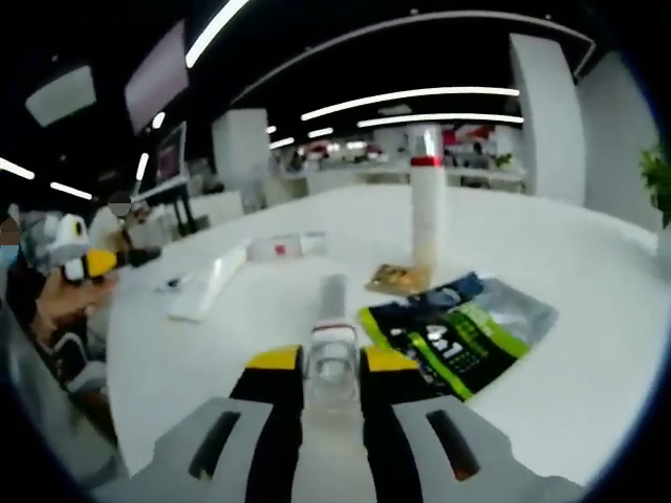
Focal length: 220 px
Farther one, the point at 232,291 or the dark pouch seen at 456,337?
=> the point at 232,291
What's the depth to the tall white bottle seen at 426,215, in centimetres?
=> 23.3 cm
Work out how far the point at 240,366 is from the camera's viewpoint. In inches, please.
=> 5.7 in
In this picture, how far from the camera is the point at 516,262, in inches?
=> 8.9 in
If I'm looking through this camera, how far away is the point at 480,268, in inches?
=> 9.0 in
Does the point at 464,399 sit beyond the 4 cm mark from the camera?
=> yes
